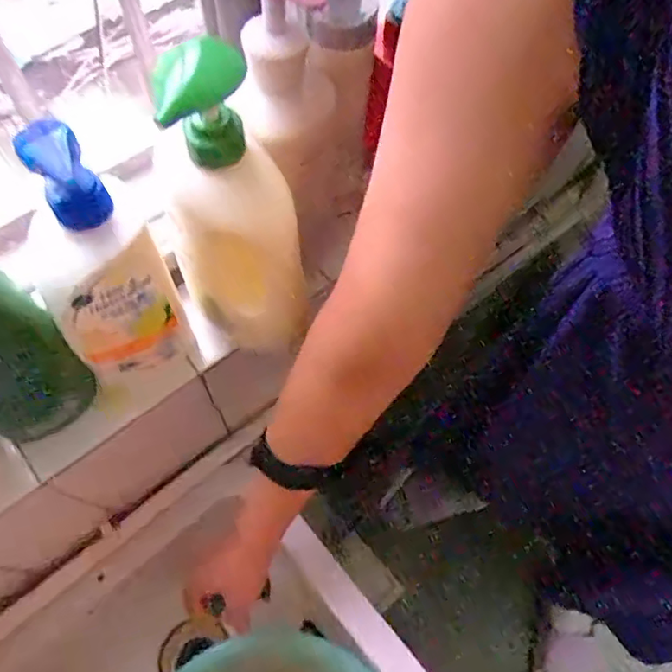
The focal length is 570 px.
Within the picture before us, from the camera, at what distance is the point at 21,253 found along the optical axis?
58.4 cm

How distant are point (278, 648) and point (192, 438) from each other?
297 millimetres

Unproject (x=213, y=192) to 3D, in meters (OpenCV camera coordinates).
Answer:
(-0.074, -0.087, 0.343)

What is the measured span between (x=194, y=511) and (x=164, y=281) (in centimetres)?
34.8

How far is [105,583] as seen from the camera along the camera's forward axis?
0.622 m

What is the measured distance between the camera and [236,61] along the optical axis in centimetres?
31.3

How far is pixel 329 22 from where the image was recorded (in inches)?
14.33

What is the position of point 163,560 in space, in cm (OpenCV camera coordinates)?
(-19.9, 25.8, 65.5)

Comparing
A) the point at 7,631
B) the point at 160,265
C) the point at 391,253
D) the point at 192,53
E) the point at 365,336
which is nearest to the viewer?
the point at 192,53

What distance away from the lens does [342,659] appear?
72.5 cm

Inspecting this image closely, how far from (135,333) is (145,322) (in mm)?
13

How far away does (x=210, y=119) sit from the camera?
31.3cm

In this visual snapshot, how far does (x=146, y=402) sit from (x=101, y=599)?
276mm

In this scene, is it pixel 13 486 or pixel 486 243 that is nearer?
pixel 486 243

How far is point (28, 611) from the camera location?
581mm

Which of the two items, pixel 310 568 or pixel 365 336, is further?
pixel 310 568

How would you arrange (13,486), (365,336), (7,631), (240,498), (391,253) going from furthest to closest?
(240,498) > (7,631) > (13,486) > (365,336) > (391,253)

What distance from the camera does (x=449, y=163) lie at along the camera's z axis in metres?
0.292

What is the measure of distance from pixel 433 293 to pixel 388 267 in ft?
0.119

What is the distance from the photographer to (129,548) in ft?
2.071

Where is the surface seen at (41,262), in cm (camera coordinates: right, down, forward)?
(-31.2, -7.8, 60.4)

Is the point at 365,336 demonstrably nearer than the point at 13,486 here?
Yes

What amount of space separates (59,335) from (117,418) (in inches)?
4.47
